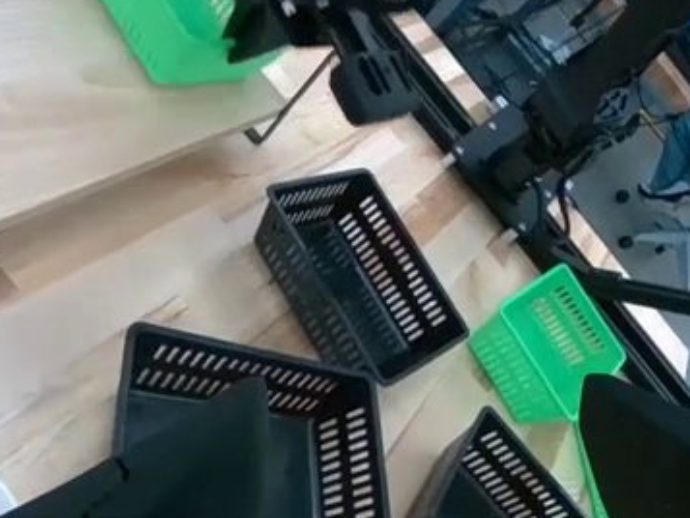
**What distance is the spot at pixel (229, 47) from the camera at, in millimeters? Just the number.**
406

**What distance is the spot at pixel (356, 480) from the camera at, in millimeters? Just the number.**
368

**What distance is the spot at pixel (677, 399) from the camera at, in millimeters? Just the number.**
734

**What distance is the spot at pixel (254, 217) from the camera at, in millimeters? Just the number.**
482

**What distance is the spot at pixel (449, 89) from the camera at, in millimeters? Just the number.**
759

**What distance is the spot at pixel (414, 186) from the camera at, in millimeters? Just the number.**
641

